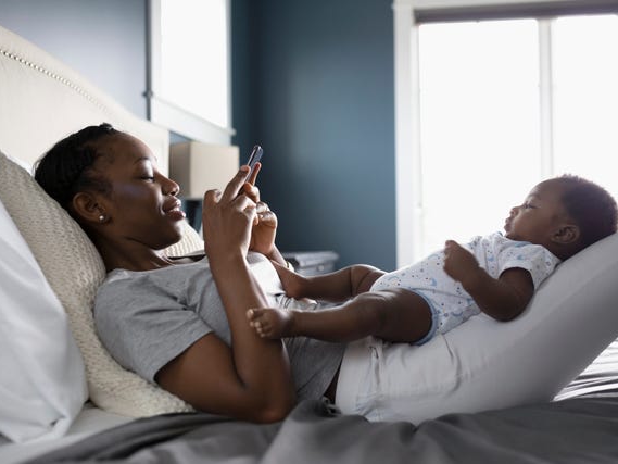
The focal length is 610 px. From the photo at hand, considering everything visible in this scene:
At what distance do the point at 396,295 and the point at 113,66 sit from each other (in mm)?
1985

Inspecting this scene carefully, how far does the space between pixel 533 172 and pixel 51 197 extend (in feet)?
11.9

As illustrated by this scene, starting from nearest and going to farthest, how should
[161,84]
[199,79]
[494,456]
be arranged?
[494,456] < [161,84] < [199,79]

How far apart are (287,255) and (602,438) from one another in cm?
222

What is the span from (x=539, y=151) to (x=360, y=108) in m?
1.29

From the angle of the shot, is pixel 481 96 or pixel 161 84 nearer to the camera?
pixel 161 84

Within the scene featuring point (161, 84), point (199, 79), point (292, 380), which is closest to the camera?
point (292, 380)

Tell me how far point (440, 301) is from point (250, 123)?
343 cm

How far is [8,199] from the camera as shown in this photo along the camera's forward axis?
3.75ft

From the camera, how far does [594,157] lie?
13.6 ft

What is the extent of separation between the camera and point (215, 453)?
0.79 meters

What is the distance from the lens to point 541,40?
4.24m

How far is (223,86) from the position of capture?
3948mm

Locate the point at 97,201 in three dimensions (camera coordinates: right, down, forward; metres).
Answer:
(-0.43, -0.06, 1.24)

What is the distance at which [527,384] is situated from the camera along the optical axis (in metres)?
1.03

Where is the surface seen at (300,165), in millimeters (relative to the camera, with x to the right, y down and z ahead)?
(-62, -478, 4393)

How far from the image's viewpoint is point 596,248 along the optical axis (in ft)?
3.57

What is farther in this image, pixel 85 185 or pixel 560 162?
pixel 560 162

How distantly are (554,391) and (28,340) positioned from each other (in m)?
0.88

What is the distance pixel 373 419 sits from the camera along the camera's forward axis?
1.04 metres

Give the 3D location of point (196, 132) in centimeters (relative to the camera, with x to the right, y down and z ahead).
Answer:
(-63, -56, 343)

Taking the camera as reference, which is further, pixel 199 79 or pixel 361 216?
pixel 361 216

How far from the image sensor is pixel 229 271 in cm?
104
